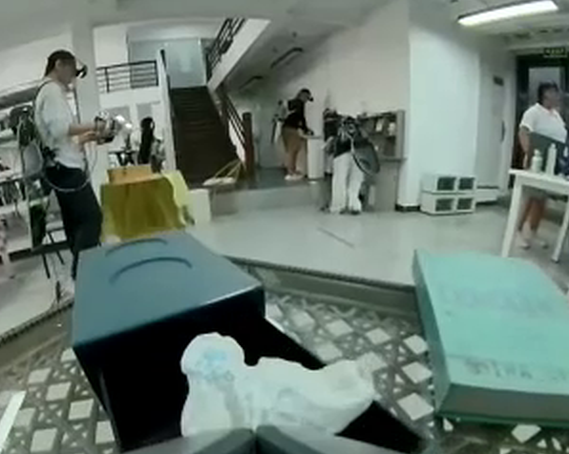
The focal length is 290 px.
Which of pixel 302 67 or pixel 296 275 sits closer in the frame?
pixel 296 275

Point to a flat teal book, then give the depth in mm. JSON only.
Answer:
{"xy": [512, 330], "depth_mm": 223}

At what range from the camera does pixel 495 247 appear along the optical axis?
101.88 inches

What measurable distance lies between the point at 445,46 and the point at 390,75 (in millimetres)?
934

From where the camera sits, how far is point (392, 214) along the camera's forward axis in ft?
12.39

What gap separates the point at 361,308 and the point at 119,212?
2.18m

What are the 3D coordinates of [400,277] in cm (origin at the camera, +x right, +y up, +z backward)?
(81.8, -33.5, -197.2)

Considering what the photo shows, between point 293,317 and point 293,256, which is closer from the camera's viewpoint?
point 293,317

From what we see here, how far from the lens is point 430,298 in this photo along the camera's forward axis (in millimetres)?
281

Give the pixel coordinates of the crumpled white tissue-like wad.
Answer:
(272, 384)

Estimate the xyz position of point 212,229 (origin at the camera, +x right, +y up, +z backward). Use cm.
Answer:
(-82.8, -2.0, -331.6)

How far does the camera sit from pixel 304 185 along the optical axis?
4467 mm

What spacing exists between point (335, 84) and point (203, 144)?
3455mm

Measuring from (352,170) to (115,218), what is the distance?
2778 millimetres

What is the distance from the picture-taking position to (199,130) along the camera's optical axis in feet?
22.60

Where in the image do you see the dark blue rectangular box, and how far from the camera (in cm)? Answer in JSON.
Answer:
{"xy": [163, 309], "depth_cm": 18.8}

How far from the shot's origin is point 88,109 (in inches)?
118.23

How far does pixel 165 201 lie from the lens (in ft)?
6.89

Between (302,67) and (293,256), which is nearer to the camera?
(293,256)

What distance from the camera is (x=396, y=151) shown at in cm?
381.2
